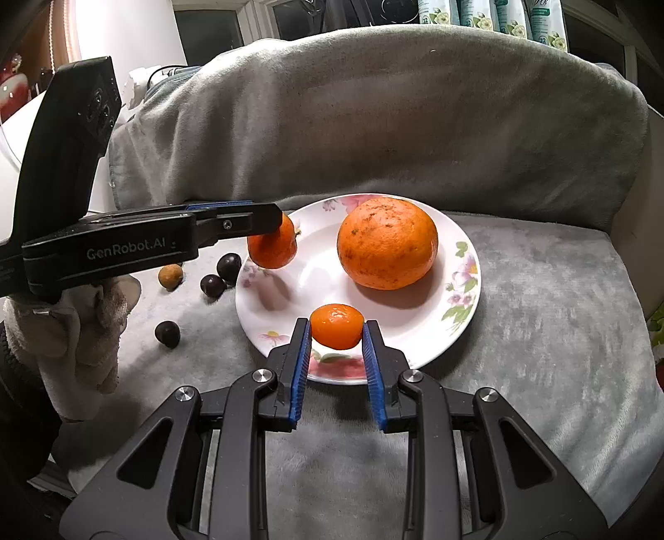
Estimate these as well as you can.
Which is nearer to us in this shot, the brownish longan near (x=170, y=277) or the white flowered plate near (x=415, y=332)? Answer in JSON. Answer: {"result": "white flowered plate"}
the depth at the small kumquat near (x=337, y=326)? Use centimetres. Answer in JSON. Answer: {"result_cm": 11.0}
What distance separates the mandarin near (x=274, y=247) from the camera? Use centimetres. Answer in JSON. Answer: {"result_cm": 16.0}
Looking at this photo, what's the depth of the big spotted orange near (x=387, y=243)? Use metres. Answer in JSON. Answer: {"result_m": 0.150}
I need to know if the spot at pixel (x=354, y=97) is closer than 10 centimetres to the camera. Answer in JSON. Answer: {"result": false}
